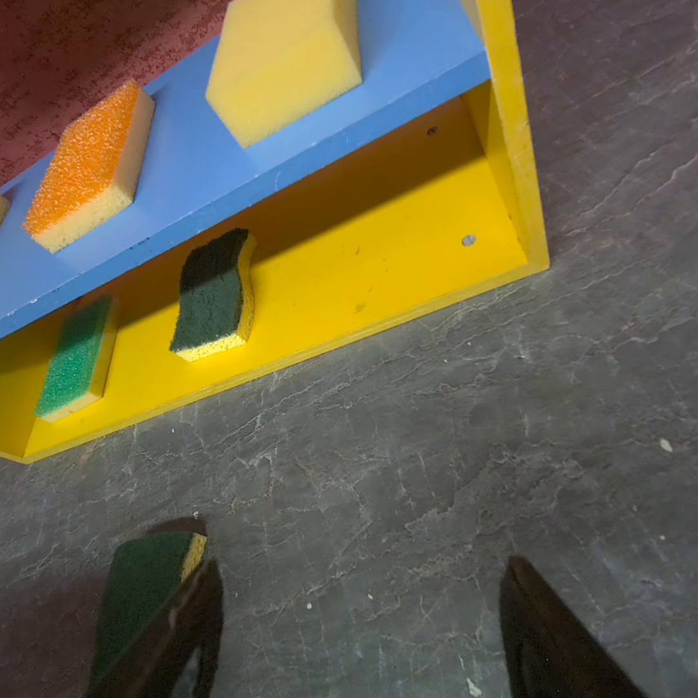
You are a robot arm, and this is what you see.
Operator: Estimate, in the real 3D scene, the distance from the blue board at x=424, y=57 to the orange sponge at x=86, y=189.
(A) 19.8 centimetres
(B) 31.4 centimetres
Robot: (A)
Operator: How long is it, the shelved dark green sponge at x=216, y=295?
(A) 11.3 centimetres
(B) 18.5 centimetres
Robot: (A)
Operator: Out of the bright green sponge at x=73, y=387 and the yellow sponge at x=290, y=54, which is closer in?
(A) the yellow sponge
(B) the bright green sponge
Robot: (A)
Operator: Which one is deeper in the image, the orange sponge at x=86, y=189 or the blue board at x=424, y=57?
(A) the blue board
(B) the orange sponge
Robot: (B)
